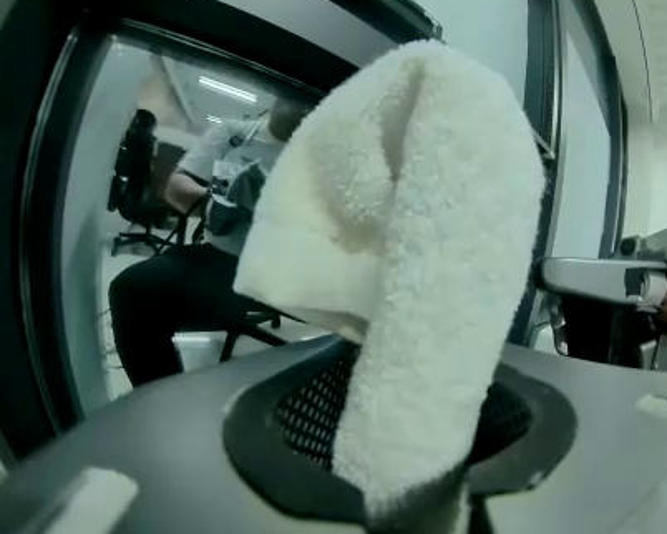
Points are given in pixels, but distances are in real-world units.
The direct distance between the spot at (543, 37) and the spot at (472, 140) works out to 922 mm.
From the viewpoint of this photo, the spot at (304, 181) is 83 mm away.
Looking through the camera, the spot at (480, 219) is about 57 mm away.
